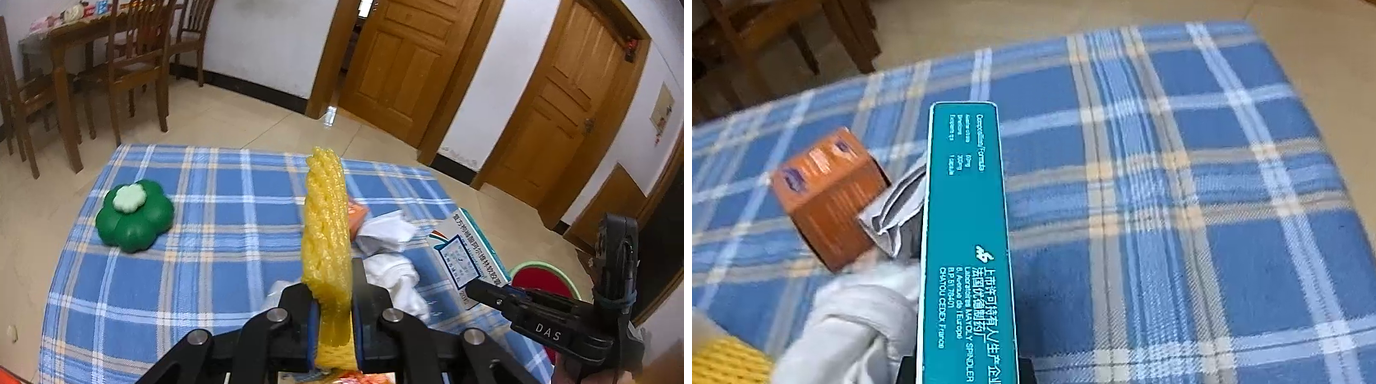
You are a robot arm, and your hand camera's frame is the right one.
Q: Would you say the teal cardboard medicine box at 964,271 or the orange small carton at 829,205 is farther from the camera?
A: orange small carton
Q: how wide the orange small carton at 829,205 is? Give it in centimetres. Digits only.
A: 4.8
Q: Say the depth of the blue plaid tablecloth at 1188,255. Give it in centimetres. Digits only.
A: 19.2
